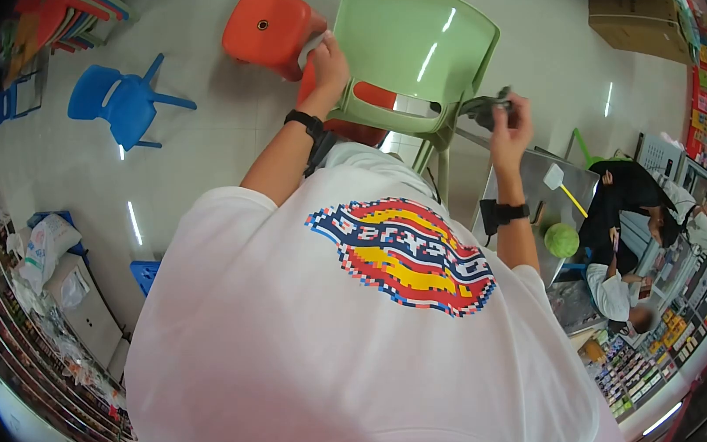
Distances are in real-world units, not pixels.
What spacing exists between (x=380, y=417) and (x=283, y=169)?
0.322 m

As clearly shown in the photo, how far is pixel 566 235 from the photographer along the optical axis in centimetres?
96.9

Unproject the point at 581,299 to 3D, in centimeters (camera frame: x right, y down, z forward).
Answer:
(221.7, 77.3, 183.3)

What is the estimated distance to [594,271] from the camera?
1.644m

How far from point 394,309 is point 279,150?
0.913 feet

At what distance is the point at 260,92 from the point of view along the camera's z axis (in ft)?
4.102

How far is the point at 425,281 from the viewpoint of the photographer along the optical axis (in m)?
0.244

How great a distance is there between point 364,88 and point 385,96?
0.235 ft

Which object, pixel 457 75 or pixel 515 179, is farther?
pixel 457 75

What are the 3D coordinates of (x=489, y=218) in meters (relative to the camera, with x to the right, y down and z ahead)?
(0.261, -0.004, 0.470)

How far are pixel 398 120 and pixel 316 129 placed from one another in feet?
0.624

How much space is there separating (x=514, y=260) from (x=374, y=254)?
282 mm

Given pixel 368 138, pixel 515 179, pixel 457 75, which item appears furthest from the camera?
pixel 368 138

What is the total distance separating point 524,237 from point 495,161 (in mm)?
141

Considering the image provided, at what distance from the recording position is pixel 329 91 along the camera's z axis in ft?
1.393

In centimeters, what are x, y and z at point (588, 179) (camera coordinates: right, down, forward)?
(191.4, -33.9, 154.9)

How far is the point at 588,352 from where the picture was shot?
4.967 ft

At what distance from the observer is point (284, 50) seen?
836 millimetres

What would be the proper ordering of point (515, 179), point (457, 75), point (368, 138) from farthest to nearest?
point (368, 138), point (457, 75), point (515, 179)

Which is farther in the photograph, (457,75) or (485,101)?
(457,75)

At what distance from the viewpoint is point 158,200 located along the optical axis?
4.744 feet

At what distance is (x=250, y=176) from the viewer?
0.360 meters
